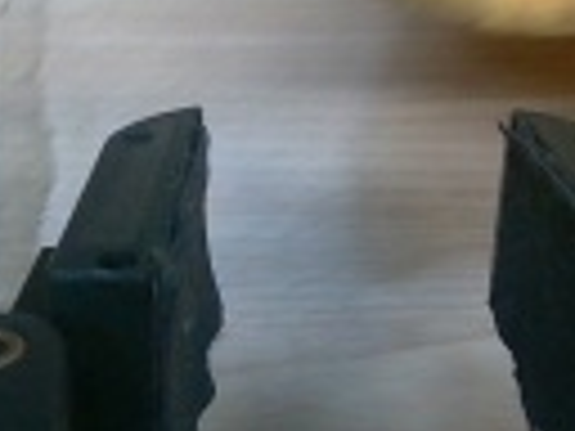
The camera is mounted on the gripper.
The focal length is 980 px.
Compare the point at <451, 101> with the point at <38, 419>: which one is closer to the camera? -> point at <38, 419>
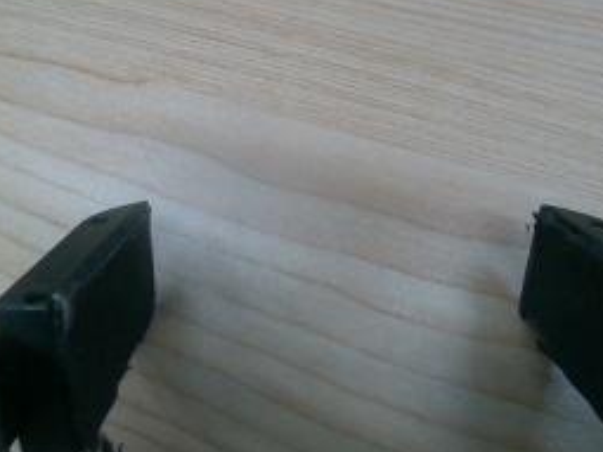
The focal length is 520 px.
Compare the point at <381, 112> with the point at <601, 372>: which one is closer to the camera? -> point at <601, 372>
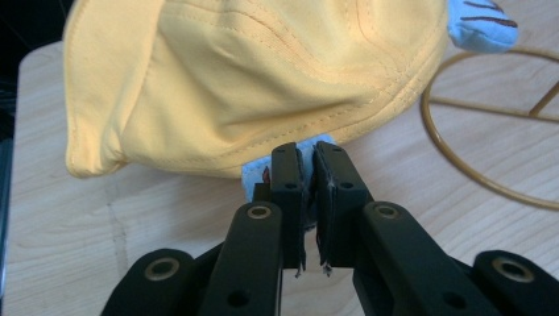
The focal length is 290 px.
Compare the point at <132, 194> with the point at <355, 216>: which one is closer to the camera? -> point at <355, 216>
